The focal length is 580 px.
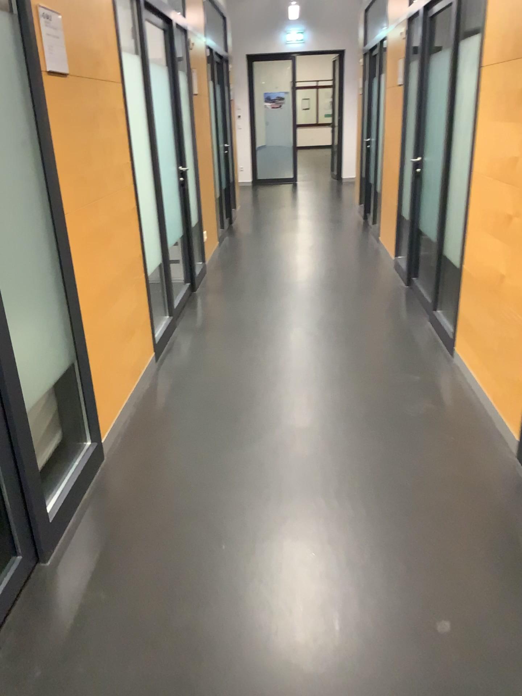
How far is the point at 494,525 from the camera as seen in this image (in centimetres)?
208

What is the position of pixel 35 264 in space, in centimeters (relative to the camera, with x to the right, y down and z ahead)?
(-77, -26, 199)

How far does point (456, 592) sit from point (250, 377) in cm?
175

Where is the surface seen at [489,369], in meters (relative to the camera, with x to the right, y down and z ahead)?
(1.13, 0.14, 2.85)

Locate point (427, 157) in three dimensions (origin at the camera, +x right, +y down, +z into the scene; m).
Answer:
(1.16, -1.26, 4.00)

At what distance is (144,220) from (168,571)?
2.28m

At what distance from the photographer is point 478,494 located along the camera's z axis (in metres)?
2.24

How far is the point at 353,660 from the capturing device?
1.59 metres

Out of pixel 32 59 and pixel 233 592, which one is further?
pixel 32 59

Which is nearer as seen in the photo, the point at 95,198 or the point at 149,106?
the point at 95,198

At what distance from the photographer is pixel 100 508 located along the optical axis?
2254 mm

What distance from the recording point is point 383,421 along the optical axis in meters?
2.78

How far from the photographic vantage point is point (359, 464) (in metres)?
2.46

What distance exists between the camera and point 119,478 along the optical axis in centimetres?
244

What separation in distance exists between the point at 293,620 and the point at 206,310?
3019 millimetres

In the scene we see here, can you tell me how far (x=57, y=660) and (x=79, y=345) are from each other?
1.15 meters

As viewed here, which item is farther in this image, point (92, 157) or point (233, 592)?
point (92, 157)

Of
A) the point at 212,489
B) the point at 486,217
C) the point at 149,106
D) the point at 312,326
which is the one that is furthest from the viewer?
the point at 312,326

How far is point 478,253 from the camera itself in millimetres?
2840

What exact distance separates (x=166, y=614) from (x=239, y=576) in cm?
26

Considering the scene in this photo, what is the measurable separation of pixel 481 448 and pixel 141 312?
1.83 m

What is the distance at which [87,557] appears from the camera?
79.1 inches

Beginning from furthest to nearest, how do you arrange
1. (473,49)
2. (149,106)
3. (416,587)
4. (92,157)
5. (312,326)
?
(312,326) > (149,106) > (473,49) > (92,157) > (416,587)
